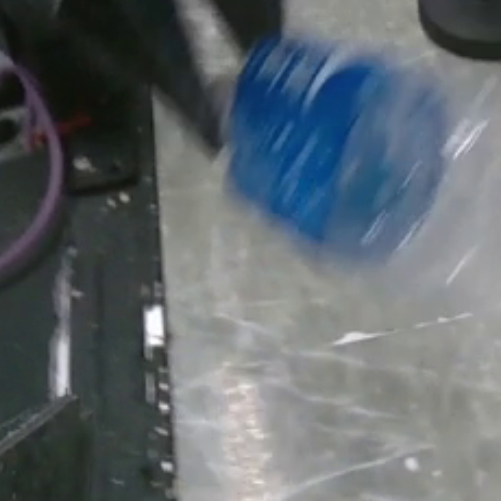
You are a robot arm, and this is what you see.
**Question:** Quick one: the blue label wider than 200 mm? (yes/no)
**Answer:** no

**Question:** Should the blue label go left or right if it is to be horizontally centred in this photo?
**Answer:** left

